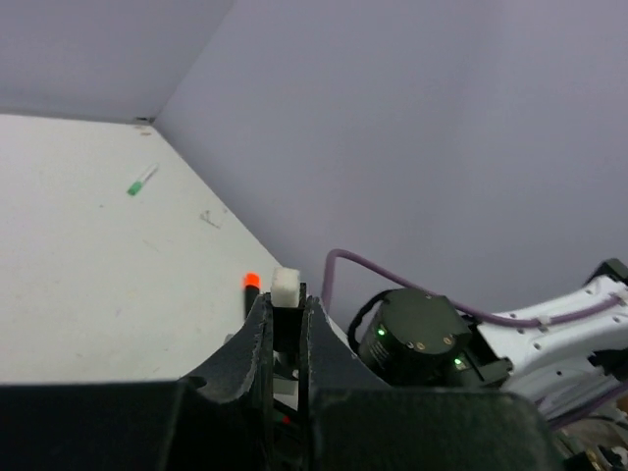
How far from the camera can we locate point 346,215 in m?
0.801

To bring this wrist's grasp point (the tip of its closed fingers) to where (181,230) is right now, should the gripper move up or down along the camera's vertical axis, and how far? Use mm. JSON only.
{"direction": "up", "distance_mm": 39}

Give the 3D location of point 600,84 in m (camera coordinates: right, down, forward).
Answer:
(0.462, -0.254, 0.624)

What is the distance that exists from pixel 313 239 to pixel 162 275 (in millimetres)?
359

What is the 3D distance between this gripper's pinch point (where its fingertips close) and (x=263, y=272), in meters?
0.599

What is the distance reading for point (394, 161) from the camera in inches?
29.56

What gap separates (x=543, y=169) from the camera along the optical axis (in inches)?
26.72

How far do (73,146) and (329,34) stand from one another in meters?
0.497

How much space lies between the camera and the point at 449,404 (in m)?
0.033

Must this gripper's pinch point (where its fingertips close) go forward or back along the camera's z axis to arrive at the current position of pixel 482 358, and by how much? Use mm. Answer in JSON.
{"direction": "forward", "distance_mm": 187}

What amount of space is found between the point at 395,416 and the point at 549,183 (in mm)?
773

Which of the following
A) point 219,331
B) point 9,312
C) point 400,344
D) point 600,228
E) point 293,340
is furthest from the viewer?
point 600,228

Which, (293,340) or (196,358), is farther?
(196,358)

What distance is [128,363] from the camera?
1.361 feet

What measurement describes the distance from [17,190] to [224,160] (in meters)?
0.432

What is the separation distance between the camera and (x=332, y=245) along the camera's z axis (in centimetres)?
82.3

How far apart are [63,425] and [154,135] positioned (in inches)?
34.09

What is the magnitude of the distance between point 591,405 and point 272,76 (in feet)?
2.465

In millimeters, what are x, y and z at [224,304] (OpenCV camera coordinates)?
(-149, 102, 592)

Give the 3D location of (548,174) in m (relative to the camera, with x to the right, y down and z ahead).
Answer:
(0.408, -0.115, 0.678)

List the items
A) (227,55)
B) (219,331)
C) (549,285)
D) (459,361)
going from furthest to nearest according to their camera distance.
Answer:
(227,55) > (549,285) > (219,331) > (459,361)

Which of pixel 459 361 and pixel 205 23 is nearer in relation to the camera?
pixel 459 361

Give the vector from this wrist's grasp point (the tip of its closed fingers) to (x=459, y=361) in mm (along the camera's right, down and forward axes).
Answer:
(123, 77, 164)

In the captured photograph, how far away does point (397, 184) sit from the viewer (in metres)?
0.758

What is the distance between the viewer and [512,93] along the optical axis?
0.666 m

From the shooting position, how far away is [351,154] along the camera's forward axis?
771 mm

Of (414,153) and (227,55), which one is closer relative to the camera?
(414,153)
